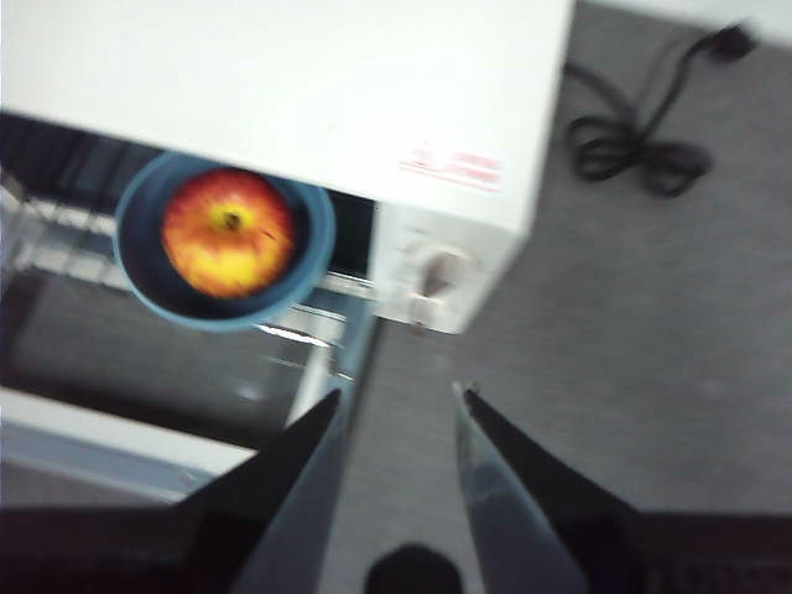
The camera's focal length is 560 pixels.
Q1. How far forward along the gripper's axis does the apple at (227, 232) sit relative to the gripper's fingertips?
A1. 183 mm

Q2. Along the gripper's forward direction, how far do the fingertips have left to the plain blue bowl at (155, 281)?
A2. 180 mm

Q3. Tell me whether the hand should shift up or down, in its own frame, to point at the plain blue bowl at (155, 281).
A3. down

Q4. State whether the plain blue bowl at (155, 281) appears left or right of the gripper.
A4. left

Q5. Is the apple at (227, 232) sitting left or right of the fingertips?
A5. left

